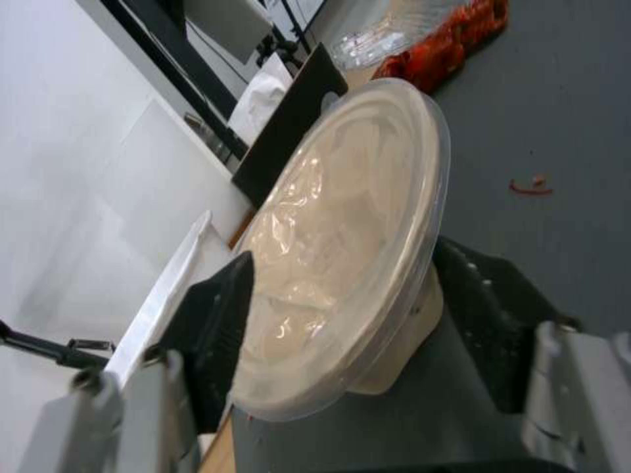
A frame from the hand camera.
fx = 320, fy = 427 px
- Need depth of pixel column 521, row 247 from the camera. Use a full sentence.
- Relative to the camera, pixel column 521, row 247 sits at a depth of 5.6 inches.
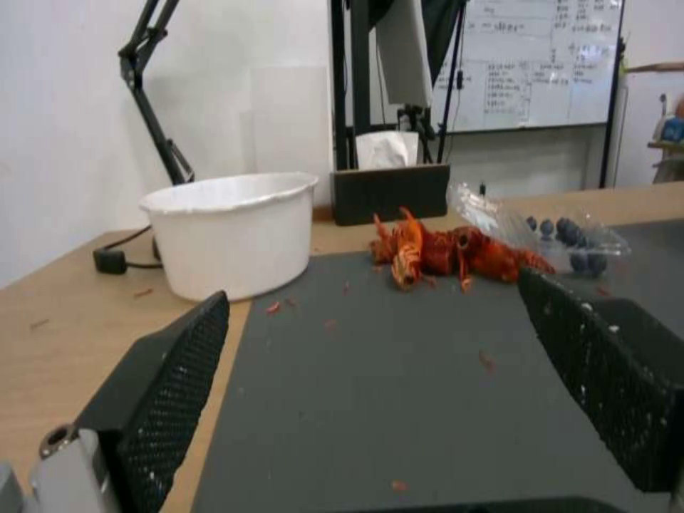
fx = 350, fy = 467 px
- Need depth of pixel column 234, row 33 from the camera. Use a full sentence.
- Relative to the camera, pixel column 234, row 33 sits at a depth of 26.0 inches.
